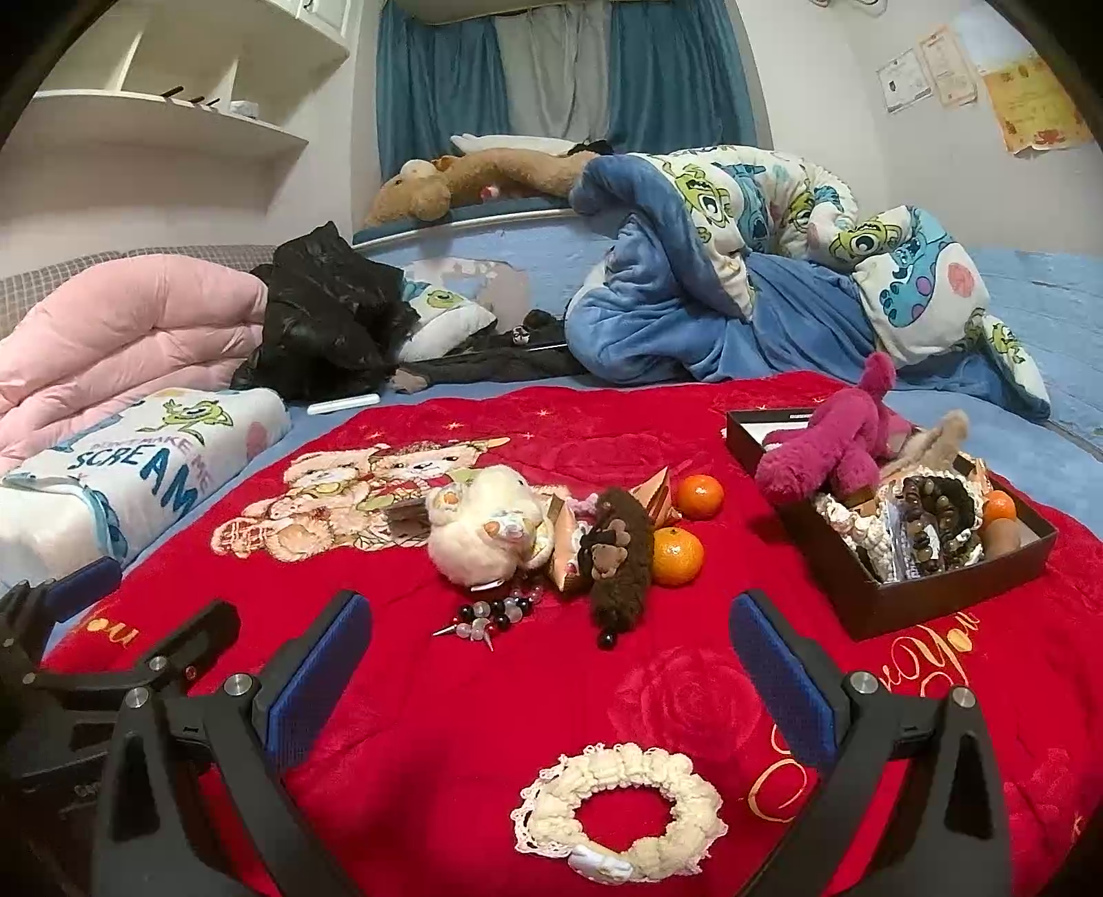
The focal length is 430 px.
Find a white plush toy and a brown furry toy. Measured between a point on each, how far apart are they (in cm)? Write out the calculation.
White plush toy: at (491, 528), depth ≈ 22.8 cm
Brown furry toy: at (614, 555), depth ≈ 22.0 cm
Difference in the image plane ≈ 6.7 cm
Depth difference = 22.8 - 22.0 = 0.8 cm
Total distance = sqrt(difference in the image plane^2 + depth difference^2) = sqrt(6.7^2 + 0.8^2) = 6.7 cm
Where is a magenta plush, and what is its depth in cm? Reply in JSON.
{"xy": [844, 440], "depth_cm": 24.0}
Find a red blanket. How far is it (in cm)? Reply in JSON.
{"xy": [411, 780], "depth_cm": 13.2}
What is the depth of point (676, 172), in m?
0.71
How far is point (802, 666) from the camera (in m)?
0.07
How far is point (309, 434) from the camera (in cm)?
67.1
